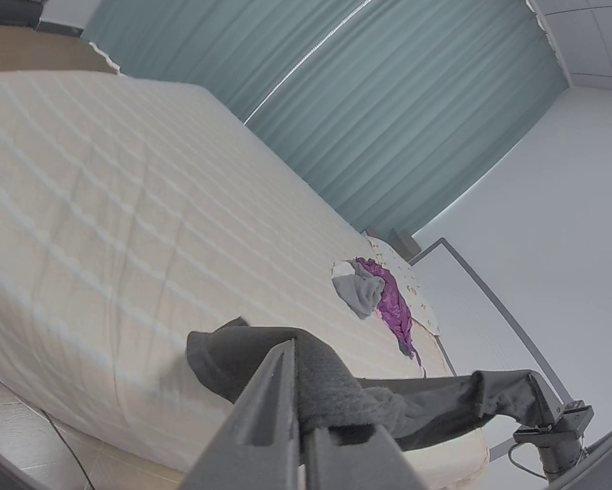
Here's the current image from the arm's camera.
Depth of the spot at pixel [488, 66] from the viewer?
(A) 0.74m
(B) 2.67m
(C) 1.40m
(C) 1.40m
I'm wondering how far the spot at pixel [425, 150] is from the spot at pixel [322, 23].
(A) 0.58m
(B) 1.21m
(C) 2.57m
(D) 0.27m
(B) 1.21m
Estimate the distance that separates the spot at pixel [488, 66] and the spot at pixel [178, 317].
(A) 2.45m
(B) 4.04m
(A) 2.45m
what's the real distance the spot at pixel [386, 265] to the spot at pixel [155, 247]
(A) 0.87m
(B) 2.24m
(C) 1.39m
(C) 1.39m
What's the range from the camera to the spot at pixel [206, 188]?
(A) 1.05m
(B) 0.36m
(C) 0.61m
(C) 0.61m
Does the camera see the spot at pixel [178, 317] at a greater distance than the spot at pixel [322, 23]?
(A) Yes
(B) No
(B) No
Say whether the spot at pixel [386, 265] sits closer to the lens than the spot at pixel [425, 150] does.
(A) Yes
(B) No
(A) Yes
